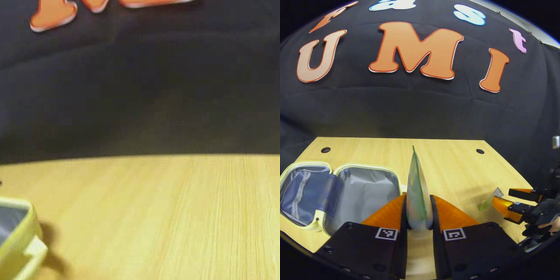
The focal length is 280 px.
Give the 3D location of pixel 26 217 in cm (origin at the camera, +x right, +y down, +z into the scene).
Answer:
(-16.5, 11.0, 35.6)

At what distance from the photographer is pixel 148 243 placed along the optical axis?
35.2 cm

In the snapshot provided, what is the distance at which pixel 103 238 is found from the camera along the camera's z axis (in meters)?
0.38

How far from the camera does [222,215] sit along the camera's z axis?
38.2cm

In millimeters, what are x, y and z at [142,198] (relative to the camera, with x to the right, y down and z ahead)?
(3, 115, 474)

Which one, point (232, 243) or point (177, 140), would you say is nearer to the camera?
point (232, 243)

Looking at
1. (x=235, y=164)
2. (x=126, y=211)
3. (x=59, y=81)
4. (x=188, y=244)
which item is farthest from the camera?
(x=59, y=81)

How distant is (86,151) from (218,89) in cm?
35.7

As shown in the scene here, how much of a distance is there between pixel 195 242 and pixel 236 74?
36.6 centimetres

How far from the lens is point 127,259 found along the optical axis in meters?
0.33

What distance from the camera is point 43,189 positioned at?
1.946ft

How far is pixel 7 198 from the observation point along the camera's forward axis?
425 mm

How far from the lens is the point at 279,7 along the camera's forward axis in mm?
418

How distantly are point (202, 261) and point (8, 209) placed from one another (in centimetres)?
32.8

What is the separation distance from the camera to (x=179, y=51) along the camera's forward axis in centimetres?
51.6

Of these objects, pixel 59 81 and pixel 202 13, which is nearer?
pixel 202 13

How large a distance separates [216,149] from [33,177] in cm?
45.0

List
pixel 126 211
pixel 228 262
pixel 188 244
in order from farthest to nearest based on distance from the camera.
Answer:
1. pixel 126 211
2. pixel 188 244
3. pixel 228 262

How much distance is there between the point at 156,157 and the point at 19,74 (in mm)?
417

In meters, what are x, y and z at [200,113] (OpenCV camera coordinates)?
(0.122, -0.064, 0.569)

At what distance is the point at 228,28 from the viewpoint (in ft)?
1.54

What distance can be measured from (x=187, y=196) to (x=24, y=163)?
544 mm

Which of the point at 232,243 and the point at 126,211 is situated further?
the point at 126,211
